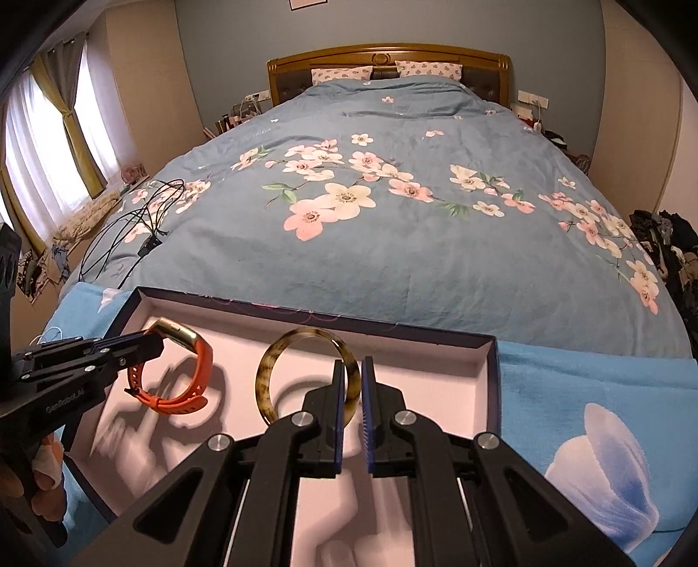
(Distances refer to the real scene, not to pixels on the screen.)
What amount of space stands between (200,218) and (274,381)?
396 millimetres

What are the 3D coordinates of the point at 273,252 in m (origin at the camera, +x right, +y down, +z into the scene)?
(-0.106, -0.068, 0.352)

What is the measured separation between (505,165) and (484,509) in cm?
78.0

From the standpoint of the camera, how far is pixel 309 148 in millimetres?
557

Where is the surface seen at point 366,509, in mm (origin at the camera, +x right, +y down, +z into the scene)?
(8, 109, 110)

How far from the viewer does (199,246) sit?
379mm

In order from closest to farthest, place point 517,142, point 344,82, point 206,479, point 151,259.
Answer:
point 206,479, point 151,259, point 517,142, point 344,82

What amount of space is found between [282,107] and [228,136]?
1.429 ft

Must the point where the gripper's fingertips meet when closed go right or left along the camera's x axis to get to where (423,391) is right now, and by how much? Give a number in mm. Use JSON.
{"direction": "right", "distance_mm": 42}

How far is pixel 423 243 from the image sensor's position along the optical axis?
1.092 feet

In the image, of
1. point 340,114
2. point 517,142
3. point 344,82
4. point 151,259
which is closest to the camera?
point 151,259

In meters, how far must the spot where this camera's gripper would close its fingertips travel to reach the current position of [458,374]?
0.07

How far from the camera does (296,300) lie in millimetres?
342

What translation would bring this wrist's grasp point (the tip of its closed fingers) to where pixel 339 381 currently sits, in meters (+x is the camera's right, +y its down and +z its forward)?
(-0.005, -0.006, -0.030)

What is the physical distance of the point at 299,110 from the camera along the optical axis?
3.632 ft

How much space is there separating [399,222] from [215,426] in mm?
334

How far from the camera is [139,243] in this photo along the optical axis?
20.47 inches

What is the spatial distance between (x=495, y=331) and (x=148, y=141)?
2687mm

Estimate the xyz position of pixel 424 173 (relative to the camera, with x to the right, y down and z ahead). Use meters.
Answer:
(0.164, -0.289, 0.534)

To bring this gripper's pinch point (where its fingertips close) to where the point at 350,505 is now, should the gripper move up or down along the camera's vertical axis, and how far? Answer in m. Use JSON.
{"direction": "down", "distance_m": 0.070}

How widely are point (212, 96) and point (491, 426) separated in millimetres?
2925

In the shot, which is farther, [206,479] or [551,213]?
[551,213]

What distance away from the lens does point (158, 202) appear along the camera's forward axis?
2.221 ft

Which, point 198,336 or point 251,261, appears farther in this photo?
point 251,261

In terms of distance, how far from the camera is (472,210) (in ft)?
1.32

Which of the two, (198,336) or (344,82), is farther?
(344,82)

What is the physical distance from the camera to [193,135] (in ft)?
6.38
